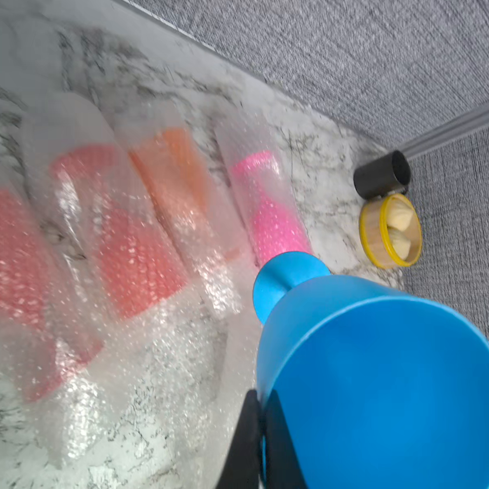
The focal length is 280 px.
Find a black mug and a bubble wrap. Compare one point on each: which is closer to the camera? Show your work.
Black mug: pixel (382, 177), depth ≈ 60.8 cm
Bubble wrap: pixel (250, 151), depth ≈ 41.0 cm
Depths: 41.0 < 60.8
Closer: bubble wrap
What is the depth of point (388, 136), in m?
0.778
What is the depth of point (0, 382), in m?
0.273
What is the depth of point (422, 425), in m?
0.112
